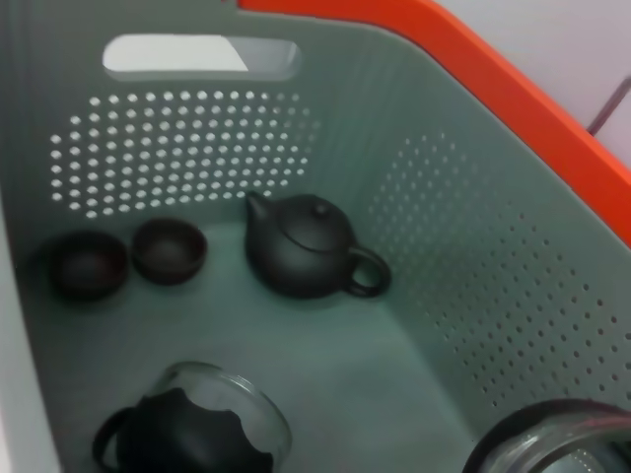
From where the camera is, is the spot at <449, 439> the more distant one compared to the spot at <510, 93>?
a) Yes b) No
a)
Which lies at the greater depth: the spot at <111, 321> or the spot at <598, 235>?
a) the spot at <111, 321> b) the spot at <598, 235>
a)
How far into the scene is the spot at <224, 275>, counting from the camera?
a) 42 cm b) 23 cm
a)
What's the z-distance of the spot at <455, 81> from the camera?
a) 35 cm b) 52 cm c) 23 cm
a)
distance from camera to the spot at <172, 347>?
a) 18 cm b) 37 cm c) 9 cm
b)
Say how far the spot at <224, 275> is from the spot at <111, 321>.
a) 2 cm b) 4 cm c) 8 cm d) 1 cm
c)
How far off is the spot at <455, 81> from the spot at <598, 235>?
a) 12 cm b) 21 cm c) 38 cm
a)
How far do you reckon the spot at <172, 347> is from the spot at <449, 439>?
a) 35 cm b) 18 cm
b)
